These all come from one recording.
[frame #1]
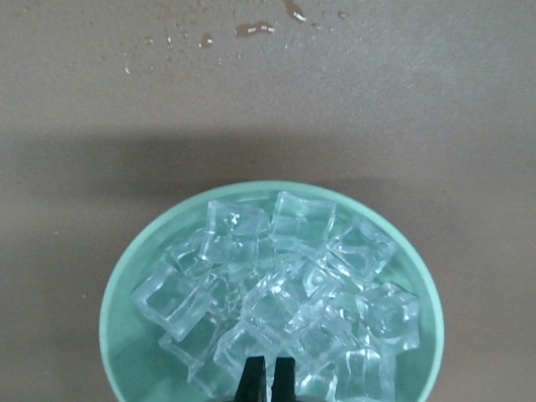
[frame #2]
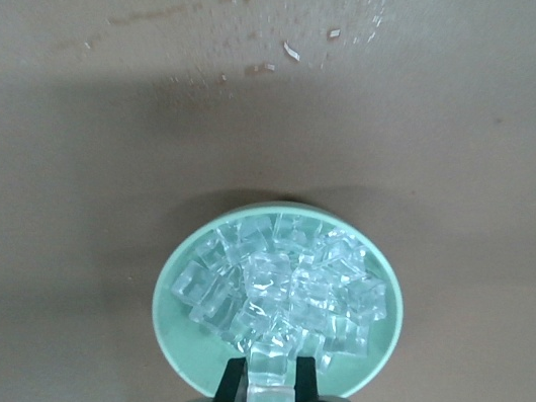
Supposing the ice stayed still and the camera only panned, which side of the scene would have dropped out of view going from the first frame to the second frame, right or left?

left

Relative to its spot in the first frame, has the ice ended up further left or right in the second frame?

left

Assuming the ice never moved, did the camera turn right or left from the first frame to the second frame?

right

